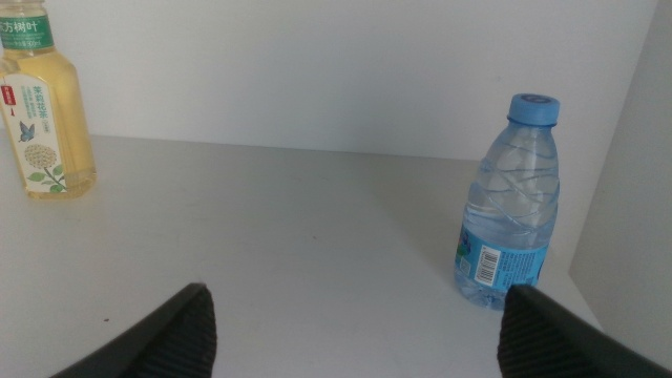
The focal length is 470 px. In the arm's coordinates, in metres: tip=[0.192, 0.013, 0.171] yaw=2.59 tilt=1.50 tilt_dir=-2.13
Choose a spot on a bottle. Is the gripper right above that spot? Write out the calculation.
Bottle: pixel (515, 189)
Where the gripper would land: below the picture
Gap right in the picture: about 0.121 m
Gap up in the picture: about 0.210 m
Picture right, in the arm's axes = (cos(yaw), sin(yaw)) = (cos(2.59), sin(2.59)) = (-0.852, 0.524)
Picture up, in the arm's axes = (-sin(yaw), cos(yaw)) = (-0.524, -0.852)
Move = gap right * picture right + gap up * picture up = 0.121 * (-0.852, 0.524) + 0.210 * (-0.524, -0.852) = (-0.213, -0.116) m
Goal = tip + move = (0.192, 0.013) + (-0.213, -0.116) = (-0.021, -0.103) m
Length of the move = sqrt((-0.213)^2 + (-0.116)^2) = 0.243 m
Lined up (within 0.02 m)? 0.243 >= 0.02, so no
